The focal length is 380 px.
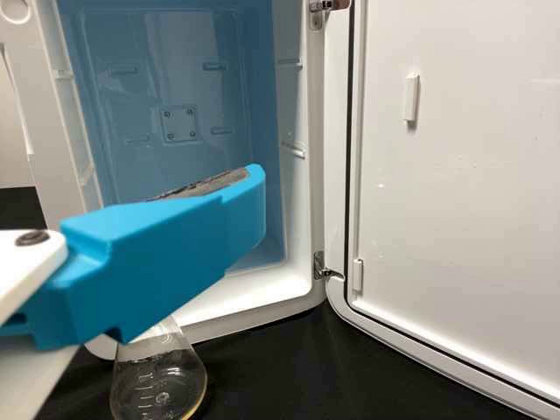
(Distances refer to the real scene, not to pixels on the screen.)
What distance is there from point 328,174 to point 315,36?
0.131m

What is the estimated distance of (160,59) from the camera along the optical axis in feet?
1.651

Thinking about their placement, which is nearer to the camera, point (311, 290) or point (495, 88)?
point (495, 88)

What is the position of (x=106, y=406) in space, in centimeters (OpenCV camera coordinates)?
(-15.8, 17.9, 34.9)

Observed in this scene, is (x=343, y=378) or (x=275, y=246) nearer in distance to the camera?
(x=343, y=378)

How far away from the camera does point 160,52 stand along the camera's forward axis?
1.641 ft

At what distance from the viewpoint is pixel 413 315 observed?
1.214 feet

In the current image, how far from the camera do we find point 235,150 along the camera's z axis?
0.582m

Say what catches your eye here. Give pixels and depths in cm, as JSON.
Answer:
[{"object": "flask", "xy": [158, 381], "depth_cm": 34.7}, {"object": "blue chamber", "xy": [174, 115], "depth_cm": 53.4}]

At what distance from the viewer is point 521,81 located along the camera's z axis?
0.255 m

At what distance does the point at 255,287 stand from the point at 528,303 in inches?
10.92

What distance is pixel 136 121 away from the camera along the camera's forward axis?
0.518 m

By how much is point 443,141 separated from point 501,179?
5.1cm

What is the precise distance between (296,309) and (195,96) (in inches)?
12.59

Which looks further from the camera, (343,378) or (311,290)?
(311,290)

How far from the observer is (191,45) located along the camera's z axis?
20.07 inches

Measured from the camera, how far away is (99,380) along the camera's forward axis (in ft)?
1.237

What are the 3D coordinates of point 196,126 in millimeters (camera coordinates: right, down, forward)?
(-121, -119, 549)
